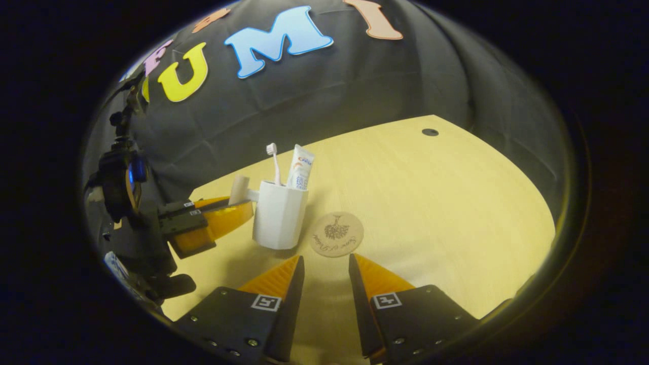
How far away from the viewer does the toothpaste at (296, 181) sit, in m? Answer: around 0.226 meters
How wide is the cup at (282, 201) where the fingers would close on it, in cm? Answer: around 6.8 centimeters
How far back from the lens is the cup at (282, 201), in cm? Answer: around 20.5 centimeters
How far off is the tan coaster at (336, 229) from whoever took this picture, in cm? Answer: around 26.8 centimeters
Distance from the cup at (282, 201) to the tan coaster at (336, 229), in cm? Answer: around 11.7 centimeters
